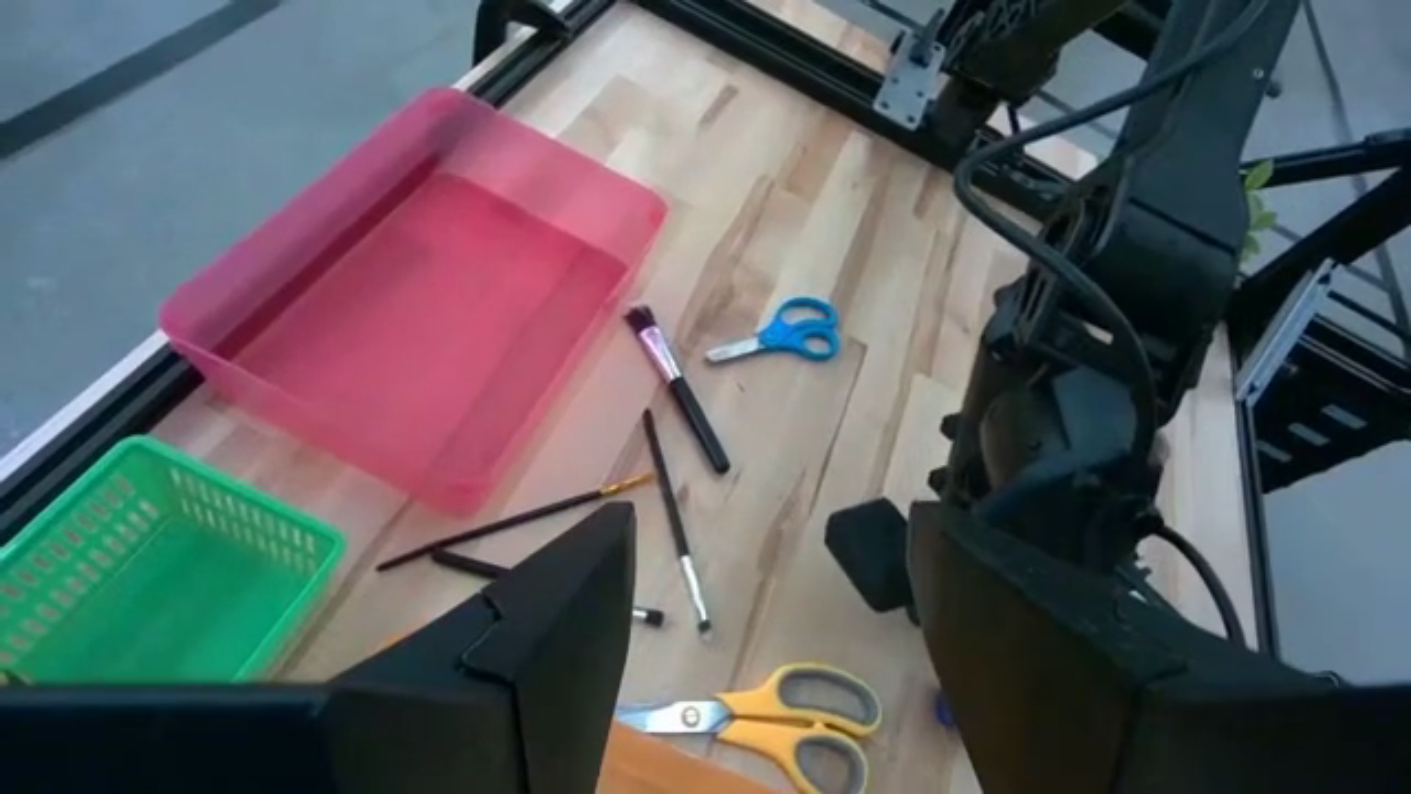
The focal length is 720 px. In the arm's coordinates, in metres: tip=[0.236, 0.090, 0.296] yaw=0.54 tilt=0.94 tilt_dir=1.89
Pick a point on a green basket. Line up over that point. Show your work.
Green basket: at (164, 572)
Spot straight below the gripper: (563, 754)
Offset right in the image ≈ -0.205 m
Offset up in the image ≈ 0.074 m
Image right, in the arm's axes = (cos(yaw), sin(yaw)) = (cos(0.54), sin(0.54)) = (0.858, 0.514)
Image up, in the arm's axes = (-sin(yaw), cos(yaw)) = (-0.514, 0.858)
Move = offset right * image right + offset up * image up = -0.205 * (0.858, 0.514) + 0.074 * (-0.514, 0.858) = (-0.214, -0.042) m
New position = tip + move = (0.236, 0.090) + (-0.214, -0.042) = (0.022, 0.048) m
Length of the move = sqrt((-0.214)^2 + (-0.042)^2) = 0.218 m
Already lined up (within 0.02 m)? 0.218 >= 0.02, so no
